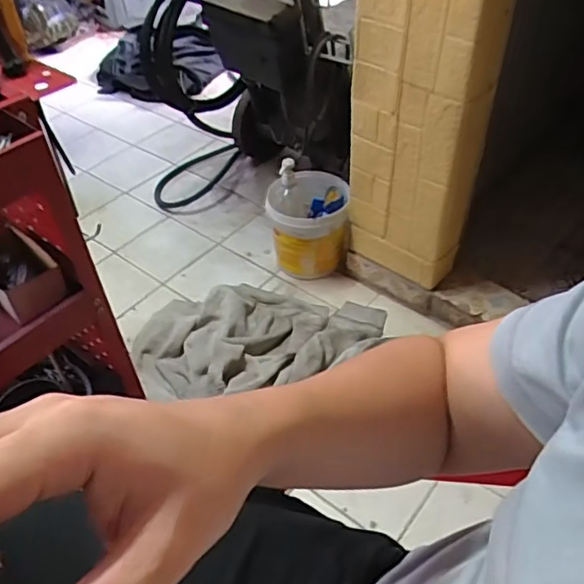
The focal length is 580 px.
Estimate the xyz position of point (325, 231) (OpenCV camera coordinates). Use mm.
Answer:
(73, -132, 1267)

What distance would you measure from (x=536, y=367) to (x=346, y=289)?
1.065 m

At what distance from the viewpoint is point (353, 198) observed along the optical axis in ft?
4.097

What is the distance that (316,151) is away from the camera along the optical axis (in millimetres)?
1417

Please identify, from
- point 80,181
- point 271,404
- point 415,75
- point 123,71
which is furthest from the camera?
point 123,71

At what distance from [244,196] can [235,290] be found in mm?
409

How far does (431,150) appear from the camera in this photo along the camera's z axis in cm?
102.6

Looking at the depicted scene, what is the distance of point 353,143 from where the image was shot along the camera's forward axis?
1.147 meters

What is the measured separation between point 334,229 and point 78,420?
1112mm

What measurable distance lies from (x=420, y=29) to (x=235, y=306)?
0.652m

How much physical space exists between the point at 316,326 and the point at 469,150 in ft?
1.560

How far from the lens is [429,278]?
4.036 ft

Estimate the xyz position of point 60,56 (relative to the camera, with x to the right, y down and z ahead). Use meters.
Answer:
(-0.822, -0.834, 2.046)

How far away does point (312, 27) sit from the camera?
1062 mm

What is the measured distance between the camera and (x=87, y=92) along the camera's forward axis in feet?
6.304

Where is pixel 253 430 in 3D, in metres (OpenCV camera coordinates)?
(-0.016, 0.057, 0.239)

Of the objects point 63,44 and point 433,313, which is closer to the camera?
point 433,313

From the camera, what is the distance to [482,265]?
51.76 inches

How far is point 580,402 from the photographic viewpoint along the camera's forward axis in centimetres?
26.0

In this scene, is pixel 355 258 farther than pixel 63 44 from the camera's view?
No

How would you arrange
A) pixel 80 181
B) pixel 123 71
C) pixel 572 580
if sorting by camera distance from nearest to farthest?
pixel 572 580
pixel 80 181
pixel 123 71

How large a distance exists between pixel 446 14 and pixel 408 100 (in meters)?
0.167

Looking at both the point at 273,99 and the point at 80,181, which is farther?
the point at 80,181
